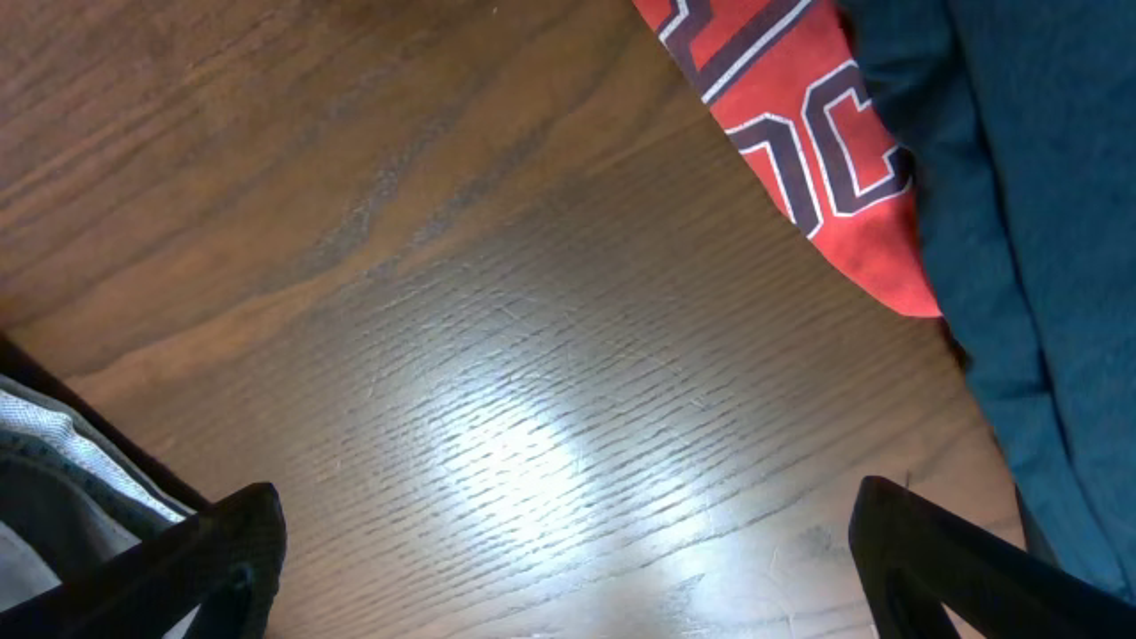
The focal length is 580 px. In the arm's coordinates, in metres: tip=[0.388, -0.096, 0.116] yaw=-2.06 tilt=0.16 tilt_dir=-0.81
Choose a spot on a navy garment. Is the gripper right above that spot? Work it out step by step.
Navy garment: at (1000, 78)
Spot straight below the gripper: (547, 317)
Gap right in the picture ≈ 0.123 m
Gap up in the picture ≈ 0.080 m
Picture right, in the arm's axes = (cos(yaw), sin(yaw)) = (cos(-2.06), sin(-2.06)) = (-0.470, -0.883)
Picture up, in the arm's axes = (-sin(yaw), cos(yaw)) = (0.883, -0.470)
Move = gap right × picture right + gap up × picture up = 0.123 × (-0.470, -0.883) + 0.080 × (0.883, -0.470) = (0.013, -0.146) m
Goal = tip + move = (0.388, -0.096) + (0.013, -0.146) = (0.401, -0.242) m
Length of the move = √(0.013² + (-0.146)²) = 0.147 m
Lined up (within 0.02 m)? 0.147 ≥ 0.02, so no
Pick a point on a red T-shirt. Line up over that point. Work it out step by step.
Red T-shirt: at (758, 50)
Spot straight below the gripper: (547, 317)
Gap right in the picture ≈ 0.066 m
Gap up in the picture ≈ 0.091 m
Picture right, in the arm's axes = (cos(yaw), sin(yaw)) = (cos(-2.06), sin(-2.06)) = (-0.470, -0.883)
Picture up, in the arm's axes = (-sin(yaw), cos(yaw)) = (0.883, -0.470)
Move = gap right × picture right + gap up × picture up = 0.066 × (-0.470, -0.883) + 0.091 × (0.883, -0.470) = (0.049, -0.101) m
Goal = tip + move = (0.388, -0.096) + (0.049, -0.101) = (0.437, -0.197) m
Length of the move = √(0.049² + (-0.101)²) = 0.112 m
Lined up before moving (within 0.02 m)? 0.112 ≥ 0.02, so no
